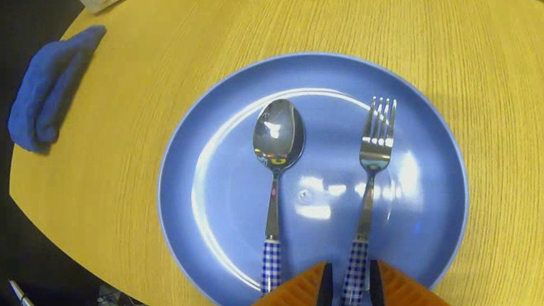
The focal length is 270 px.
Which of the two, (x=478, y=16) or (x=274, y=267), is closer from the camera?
(x=274, y=267)

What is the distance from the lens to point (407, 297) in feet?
0.297

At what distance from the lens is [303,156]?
185 millimetres

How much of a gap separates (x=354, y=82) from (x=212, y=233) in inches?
6.30

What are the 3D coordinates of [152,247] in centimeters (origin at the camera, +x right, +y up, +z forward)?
(-10.8, -8.7, 20.3)

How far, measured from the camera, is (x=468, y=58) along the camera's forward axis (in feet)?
0.596

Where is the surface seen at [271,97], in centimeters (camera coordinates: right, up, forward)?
(-0.2, 4.7, 19.8)

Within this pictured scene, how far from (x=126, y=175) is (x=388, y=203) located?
8.85 inches

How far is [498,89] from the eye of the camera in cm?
16.6

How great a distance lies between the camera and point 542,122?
14.7 cm

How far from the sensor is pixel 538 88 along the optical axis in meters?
0.154

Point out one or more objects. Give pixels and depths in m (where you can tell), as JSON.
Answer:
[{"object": "spoon", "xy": [276, 165], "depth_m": 0.182}, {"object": "plate", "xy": [218, 197], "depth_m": 0.188}, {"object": "fork", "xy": [367, 213], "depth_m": 0.161}, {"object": "cloth", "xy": [48, 89]}, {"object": "round wooden table", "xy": [483, 64], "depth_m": 0.176}]

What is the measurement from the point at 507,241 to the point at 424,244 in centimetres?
7.8

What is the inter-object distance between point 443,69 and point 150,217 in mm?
287

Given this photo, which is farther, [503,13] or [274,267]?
[503,13]

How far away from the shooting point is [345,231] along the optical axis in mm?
163

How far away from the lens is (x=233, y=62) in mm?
230

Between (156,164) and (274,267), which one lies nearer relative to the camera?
(274,267)
